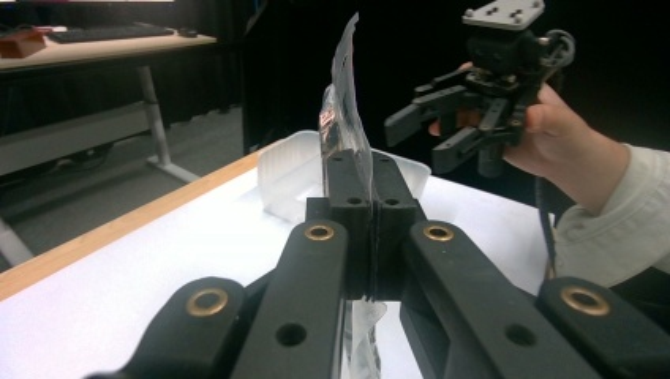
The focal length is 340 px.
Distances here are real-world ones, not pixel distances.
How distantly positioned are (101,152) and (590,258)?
2347mm

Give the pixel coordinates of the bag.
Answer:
(348, 101)

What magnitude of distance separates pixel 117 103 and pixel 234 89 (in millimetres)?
889

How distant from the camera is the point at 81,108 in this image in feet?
6.118

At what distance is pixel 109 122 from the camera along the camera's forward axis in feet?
5.319

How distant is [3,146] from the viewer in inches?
52.44

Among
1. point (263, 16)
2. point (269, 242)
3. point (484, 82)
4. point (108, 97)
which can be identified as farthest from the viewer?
point (108, 97)

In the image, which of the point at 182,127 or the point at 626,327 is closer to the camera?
the point at 626,327

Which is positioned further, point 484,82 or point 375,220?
point 484,82

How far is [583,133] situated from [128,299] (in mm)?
497

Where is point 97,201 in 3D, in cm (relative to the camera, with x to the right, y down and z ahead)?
(-116.3, 5.6, 166.3)

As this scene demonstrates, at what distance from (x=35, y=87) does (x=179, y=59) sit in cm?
101.7

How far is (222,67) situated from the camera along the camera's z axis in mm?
2544

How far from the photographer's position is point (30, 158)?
1414 mm

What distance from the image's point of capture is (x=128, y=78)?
2.049 metres

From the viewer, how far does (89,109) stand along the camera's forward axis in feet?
6.248

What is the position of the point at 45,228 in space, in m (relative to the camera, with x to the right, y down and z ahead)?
(-1.256, 0.166, 1.472)

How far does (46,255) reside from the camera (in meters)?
0.455
